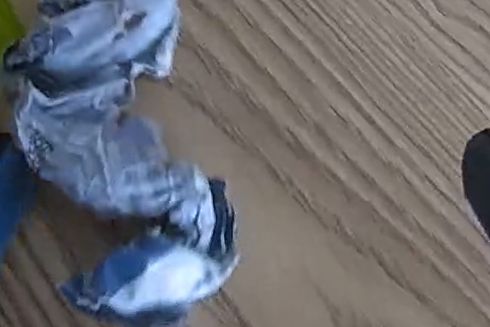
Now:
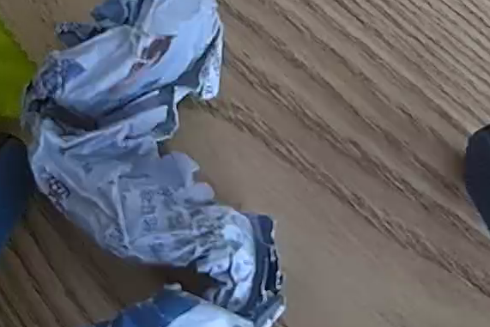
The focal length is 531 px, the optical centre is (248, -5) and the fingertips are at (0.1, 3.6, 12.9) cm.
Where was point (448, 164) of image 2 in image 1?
[369, 161]
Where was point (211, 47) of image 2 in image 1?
[168, 30]
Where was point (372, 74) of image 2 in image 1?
[311, 74]
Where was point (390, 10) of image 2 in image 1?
[332, 23]
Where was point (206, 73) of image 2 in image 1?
[163, 52]
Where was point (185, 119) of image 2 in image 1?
[143, 91]
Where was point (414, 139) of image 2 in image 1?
[342, 135]
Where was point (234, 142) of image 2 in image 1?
[186, 115]
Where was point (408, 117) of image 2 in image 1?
[337, 115]
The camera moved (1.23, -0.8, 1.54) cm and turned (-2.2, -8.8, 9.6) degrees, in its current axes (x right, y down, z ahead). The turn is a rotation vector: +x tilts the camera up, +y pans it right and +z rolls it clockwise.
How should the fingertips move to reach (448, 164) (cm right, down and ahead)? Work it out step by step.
Match in image 1: (369, 161)
Lens distortion: too large to triangulate
Estimated depth: about 11.6 cm
Right of the camera: about 4.8 cm
Down from the camera: about 4.0 cm
From the fingertips = (right, down, depth) - fingertips = (4.8, 4.0, 11.6) - (0.1, 3.6, 12.9) = (4.7, 0.4, -1.3) cm
Would closing now pinch that exact spot? maybe
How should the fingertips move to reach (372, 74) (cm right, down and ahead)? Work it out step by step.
Match in image 1: (311, 74)
Lens distortion: small
Without the rotation = (311, 74) rotated by (2.2, 8.8, -9.6) degrees = (406, 37)
Disparity in y = 37 - 74 = -37 px
Pixels from centre = 37 - (-5) = 42 px
Depth = (focal length * move down - pixels from centre * move ahead) / disparity = (531 * (-0.8) - 42 * 1.54) / (-37) = (-424.8 - 64.68) / (-37) = -489.48 / (-37) = 13.2 cm
Right of the camera = (x - centre x) * depth / focal length = (372 - 248) * 13.2 / 531 = 3.1 cm
Down from the camera = (y - centre y) * depth / focal length = (74 - (-5)) * 13.2 / 531 = 2.0 cm
From the fingertips = (right, down, depth) - fingertips = (3.1, 2.0, 13.2) - (0.1, 3.6, 12.9) = (3.0, -1.6, 0.3) cm
Would closing now pinch that exact spot? maybe
